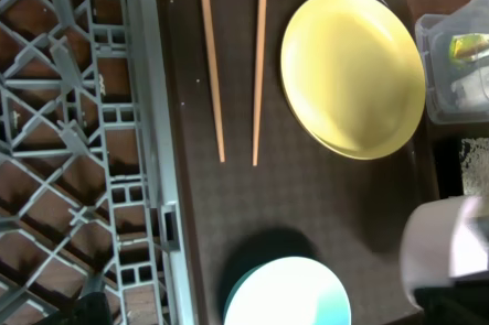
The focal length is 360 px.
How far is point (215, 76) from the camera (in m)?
0.337
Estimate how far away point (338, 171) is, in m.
0.389
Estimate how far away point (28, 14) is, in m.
0.283
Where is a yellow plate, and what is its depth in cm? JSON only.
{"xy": [350, 60], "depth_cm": 40.1}
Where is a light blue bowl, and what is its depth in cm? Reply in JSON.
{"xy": [289, 313], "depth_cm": 35.2}
